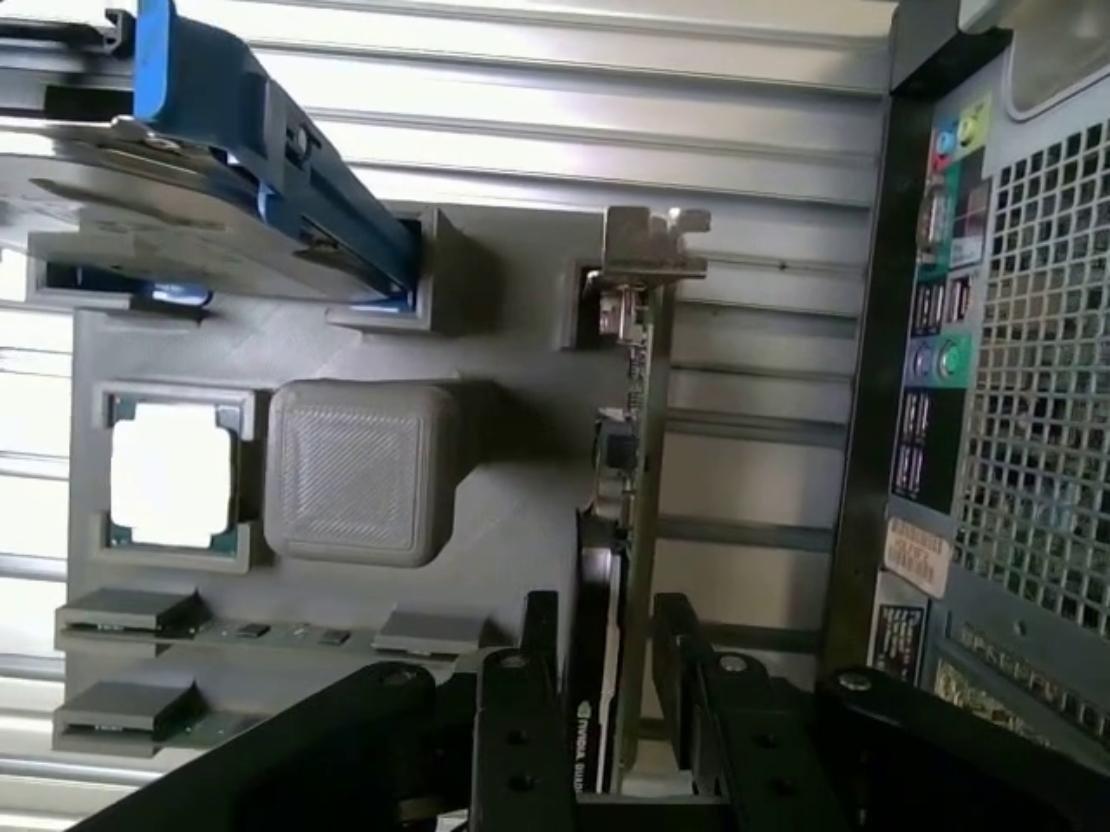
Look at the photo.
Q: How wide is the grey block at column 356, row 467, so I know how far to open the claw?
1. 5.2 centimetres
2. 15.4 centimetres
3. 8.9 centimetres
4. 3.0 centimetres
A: 4. 3.0 centimetres
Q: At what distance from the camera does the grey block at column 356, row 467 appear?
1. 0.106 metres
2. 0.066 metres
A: 1. 0.106 metres
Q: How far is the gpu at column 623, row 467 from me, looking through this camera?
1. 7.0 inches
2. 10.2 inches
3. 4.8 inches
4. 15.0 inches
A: 1. 7.0 inches
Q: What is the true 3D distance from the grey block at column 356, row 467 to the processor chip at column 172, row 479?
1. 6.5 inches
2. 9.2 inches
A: 1. 6.5 inches
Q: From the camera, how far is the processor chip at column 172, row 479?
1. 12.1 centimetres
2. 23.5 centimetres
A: 2. 23.5 centimetres
